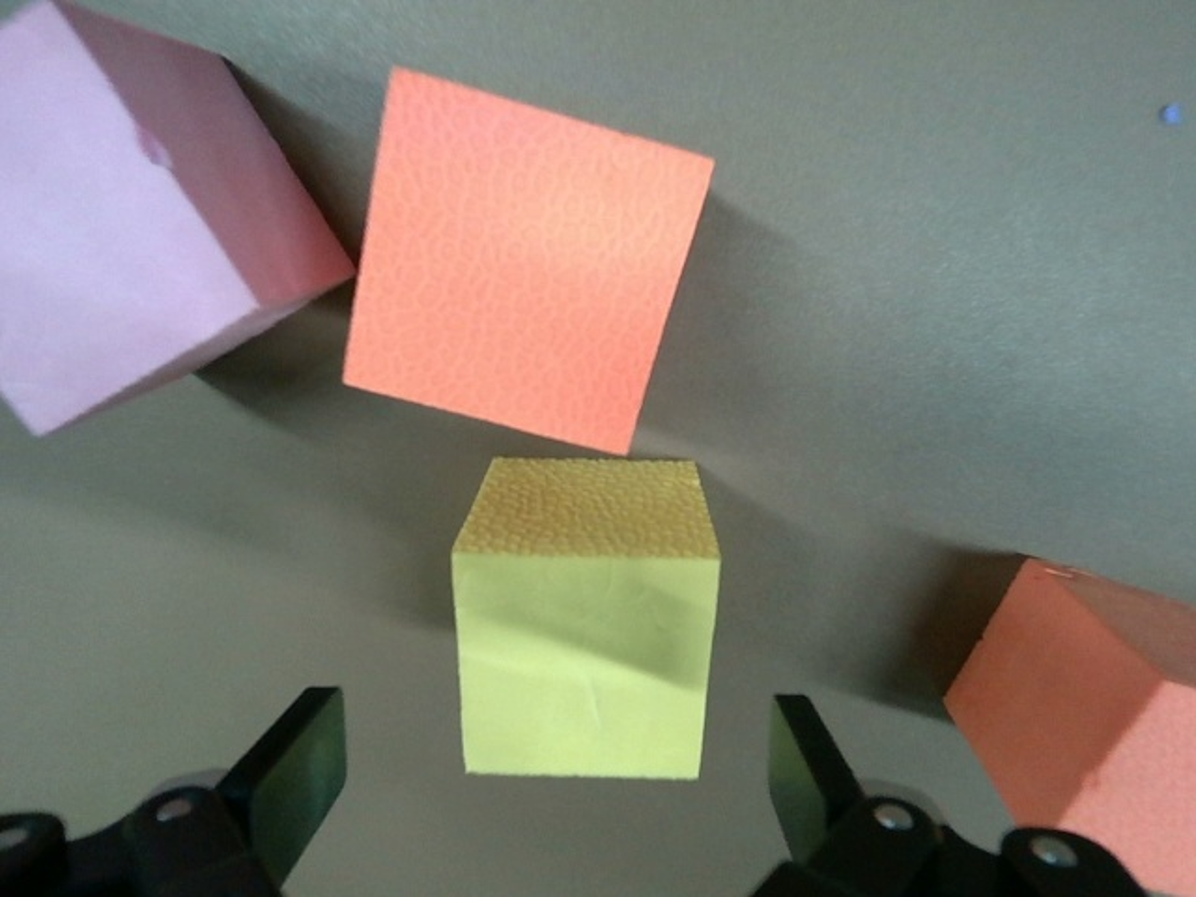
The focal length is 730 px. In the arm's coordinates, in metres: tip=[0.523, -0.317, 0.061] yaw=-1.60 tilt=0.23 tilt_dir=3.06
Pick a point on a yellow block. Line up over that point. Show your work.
Yellow block: pixel (587, 645)
Spot straight below the gripper: (560, 706)
Error right in the picture ~ 0.007 m
Error up in the picture ~ 0.017 m
Picture right, in the arm's axes = (cos(yaw), sin(yaw)) = (cos(-1.60), sin(-1.60)) = (-0.029, -1.000)
Picture up, in the arm's axes = (-sin(yaw), cos(yaw)) = (1.000, -0.029)
Move = error right * picture right + error up * picture up = 0.007 * (-0.029, -1.000) + 0.017 * (1.000, -0.029) = (0.017, -0.007) m
Target = tip + move = (0.523, -0.317) + (0.017, -0.007) = (0.540, -0.324) m
Length of the move = sqrt(0.017**2 + (-0.007)**2) = 0.018 m
Lined up already (within 0.02 m)? 0.018 < 0.02, so yes
